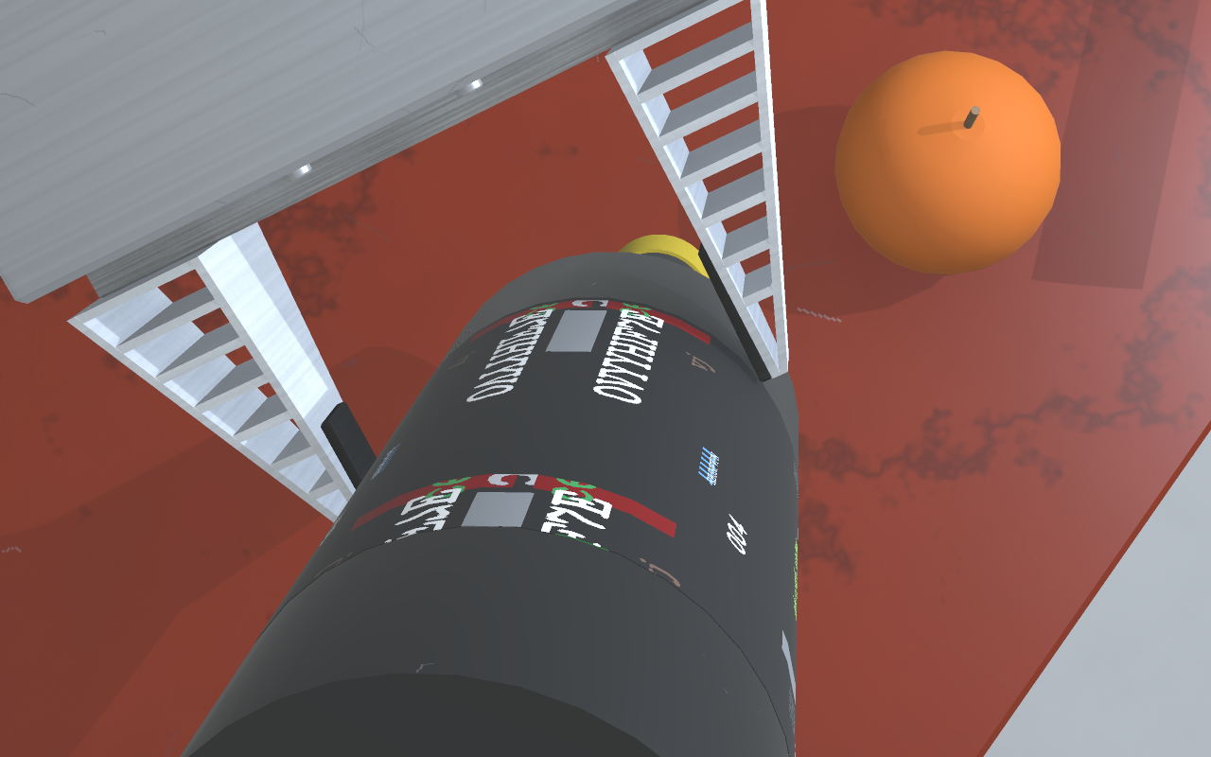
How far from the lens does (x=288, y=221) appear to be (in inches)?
21.60

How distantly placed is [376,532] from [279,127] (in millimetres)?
98

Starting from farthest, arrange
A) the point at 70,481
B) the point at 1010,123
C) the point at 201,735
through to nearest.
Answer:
the point at 70,481, the point at 1010,123, the point at 201,735

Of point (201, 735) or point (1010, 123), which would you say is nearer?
point (201, 735)

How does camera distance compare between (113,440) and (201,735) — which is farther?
(113,440)

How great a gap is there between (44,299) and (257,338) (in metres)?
0.243

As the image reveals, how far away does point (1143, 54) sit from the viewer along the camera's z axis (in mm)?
565

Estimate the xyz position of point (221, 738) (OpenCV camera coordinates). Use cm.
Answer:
(-4.1, 3.8, 19.0)

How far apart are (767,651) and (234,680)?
69 millimetres

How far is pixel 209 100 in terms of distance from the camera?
30.2 centimetres

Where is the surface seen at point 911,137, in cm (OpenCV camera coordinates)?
(8.5, -6.7, 49.6)

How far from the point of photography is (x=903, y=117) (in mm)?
498

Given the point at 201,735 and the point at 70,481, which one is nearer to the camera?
the point at 201,735

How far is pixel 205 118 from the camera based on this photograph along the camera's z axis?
0.303m

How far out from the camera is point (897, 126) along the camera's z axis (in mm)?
499

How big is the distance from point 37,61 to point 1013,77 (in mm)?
296

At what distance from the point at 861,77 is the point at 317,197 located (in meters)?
0.174

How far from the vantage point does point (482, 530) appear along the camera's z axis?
22.2 cm

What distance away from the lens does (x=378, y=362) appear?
53.8 centimetres

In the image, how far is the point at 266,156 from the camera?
0.304 m

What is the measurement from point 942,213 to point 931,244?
0.037 ft

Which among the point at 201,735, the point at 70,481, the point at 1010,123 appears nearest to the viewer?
the point at 201,735

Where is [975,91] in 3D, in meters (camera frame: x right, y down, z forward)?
(0.103, -0.080, 0.498)
